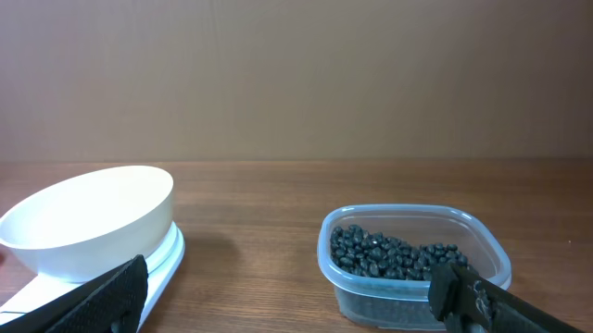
What's the as-the-crow-flies distance from pixel (447,113) to pixel (176,189)?
A) 522 mm
B) 83 mm
C) 153 mm
D) 283 mm
-> A)
What's the as-the-crow-flies distance from pixel (332,162) to pixel (375,167)?
A) 88 mm
B) 130 mm
-> A)
What's the as-the-crow-flies distance from pixel (355,310) to pixel (369,245)?
A) 33 mm
B) 18 mm
C) 62 mm
-> C)
Can you tell how far pixel (355,310) is from the camera?
A) 504 mm
B) 140 mm
C) 265 mm
-> C)
What's the camera's distance to pixel (447,113)?
A) 559 mm
B) 999 mm
-> A)
Depth reading at pixel (332,162)?
A) 616 mm
B) 385 mm
-> A)
Is pixel (176,189) in excess of 200 mm from the lens?
A) No
B) Yes
-> B)
